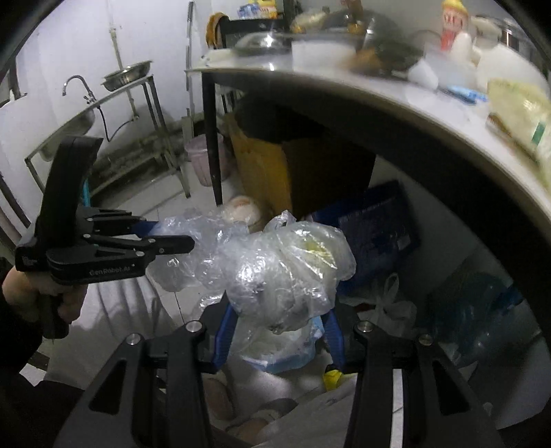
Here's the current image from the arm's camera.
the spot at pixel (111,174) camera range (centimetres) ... 117.8
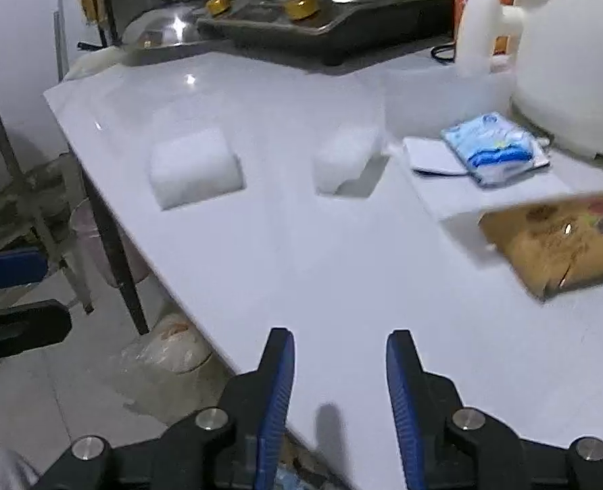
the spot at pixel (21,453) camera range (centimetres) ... 83.5
